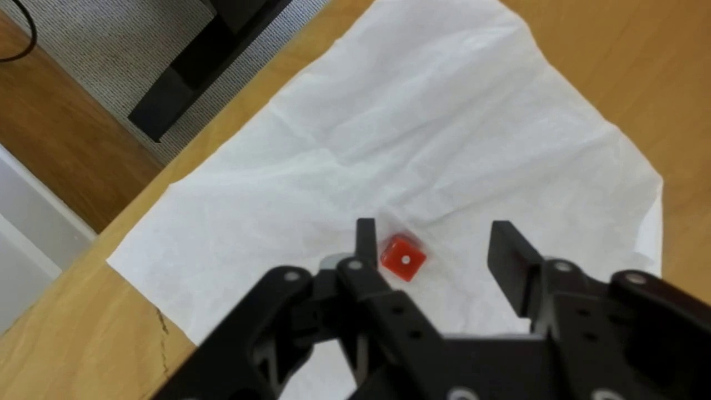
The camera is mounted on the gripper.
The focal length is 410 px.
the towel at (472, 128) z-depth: 18.8 cm
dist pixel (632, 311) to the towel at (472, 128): 10.1 cm
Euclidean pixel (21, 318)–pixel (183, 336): 7.3 cm
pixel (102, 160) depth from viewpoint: 94.3 cm
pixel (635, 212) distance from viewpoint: 19.2 cm
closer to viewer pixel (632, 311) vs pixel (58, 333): Pixel (632, 311)
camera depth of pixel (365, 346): 10.2 cm
